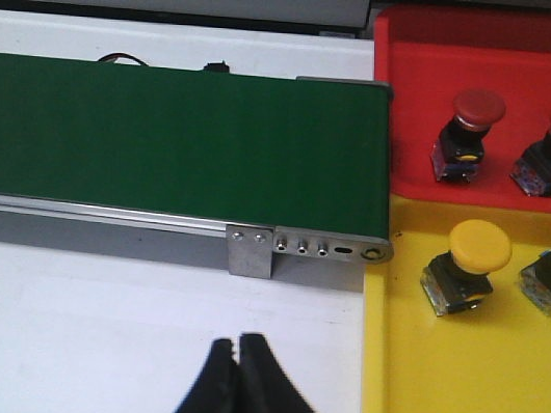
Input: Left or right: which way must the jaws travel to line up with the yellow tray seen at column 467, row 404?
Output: right
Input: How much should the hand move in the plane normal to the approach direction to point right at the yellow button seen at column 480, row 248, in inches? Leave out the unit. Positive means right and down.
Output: (5.9, 1.9)
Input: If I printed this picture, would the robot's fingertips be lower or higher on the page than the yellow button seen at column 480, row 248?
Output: lower
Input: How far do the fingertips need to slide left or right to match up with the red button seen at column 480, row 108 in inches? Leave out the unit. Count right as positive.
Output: 7.1
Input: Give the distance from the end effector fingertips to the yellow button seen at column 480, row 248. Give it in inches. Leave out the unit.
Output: 10.0
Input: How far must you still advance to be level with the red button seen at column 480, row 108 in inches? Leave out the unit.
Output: 11.8
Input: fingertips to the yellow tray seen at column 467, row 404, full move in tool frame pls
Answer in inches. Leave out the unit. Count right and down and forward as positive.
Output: (5.9, 6.1, 7.3)
